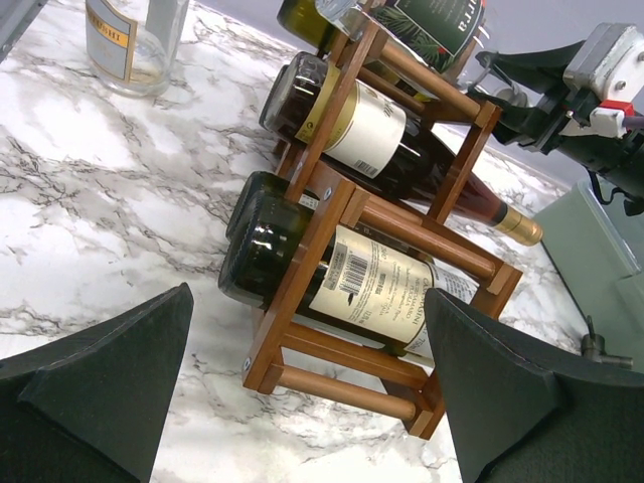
Is the separation between the wine rack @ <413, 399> and the tool tip below 35 cm?
yep
Give the along-axis distance from the fingertip plane to the dark bottle @ <394, 158>.
roughly 20.2 cm
How far do I shift left or right to line up with the dark bottle @ <394, 158>?
right: 6.8 cm
